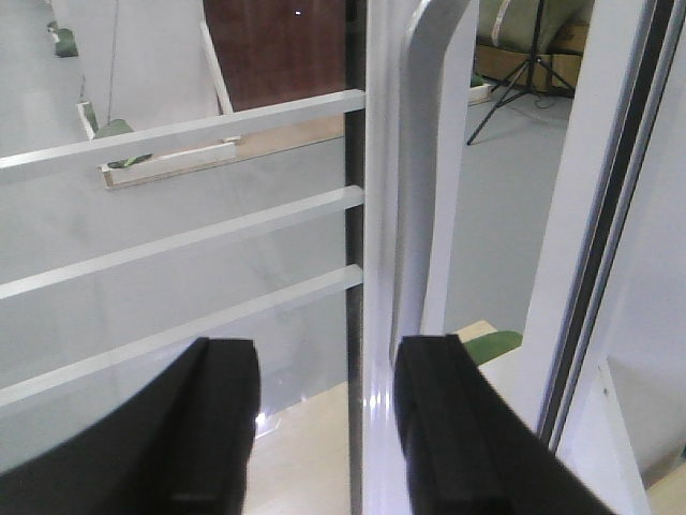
**How far is the spot at (321,296) from where the picture was taken in cm? Roughly is fine. Leave out the unit.**
38

**Where along the depth axis is the spot at (609,253), counting from the camera in cm? Roughly is fine. Leave out the unit.**
53

**Say which is more distant from the camera: the spot at (383,89) or the spot at (467,433).**
spot at (383,89)

**Next: the spot at (316,218) or the spot at (74,153), which is closer to the camera?**
spot at (74,153)

